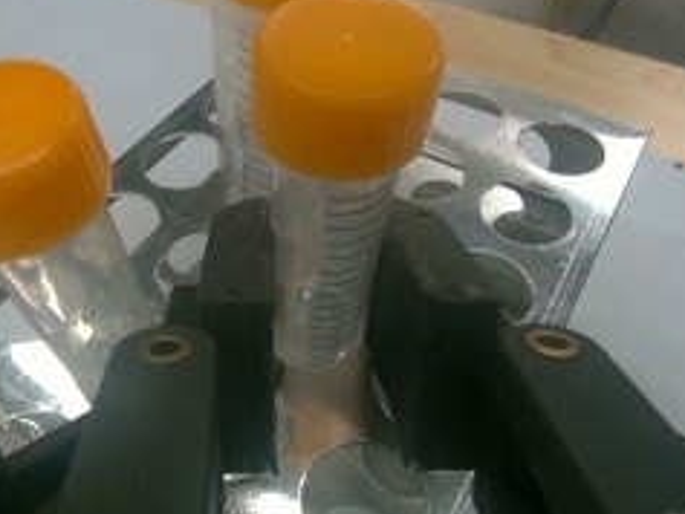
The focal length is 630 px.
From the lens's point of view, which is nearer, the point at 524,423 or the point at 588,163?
the point at 524,423

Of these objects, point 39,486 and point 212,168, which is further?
point 212,168

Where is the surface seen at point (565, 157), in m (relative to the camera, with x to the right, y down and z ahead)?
(0.050, -0.023, 0.149)

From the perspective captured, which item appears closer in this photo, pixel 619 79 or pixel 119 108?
pixel 119 108

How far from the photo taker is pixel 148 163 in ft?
0.46

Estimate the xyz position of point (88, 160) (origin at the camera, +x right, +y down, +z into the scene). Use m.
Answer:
(-0.027, -0.010, 0.063)

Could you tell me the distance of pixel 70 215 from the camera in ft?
0.21

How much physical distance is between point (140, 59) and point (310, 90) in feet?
0.88

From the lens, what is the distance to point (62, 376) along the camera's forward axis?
0.10 meters

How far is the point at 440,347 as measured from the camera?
0.08 m

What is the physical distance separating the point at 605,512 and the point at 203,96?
13.1cm

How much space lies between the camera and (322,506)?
9.3 cm

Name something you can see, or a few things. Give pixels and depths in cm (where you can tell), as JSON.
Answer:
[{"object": "orange cap", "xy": [348, 79], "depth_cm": 5.6}, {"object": "gripped tube", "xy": [336, 186]}]

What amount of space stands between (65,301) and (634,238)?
21.4cm

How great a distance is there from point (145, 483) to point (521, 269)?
8.9 cm

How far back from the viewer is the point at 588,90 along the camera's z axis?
321 millimetres

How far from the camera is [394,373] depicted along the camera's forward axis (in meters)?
0.09

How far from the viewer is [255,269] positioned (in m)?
0.08
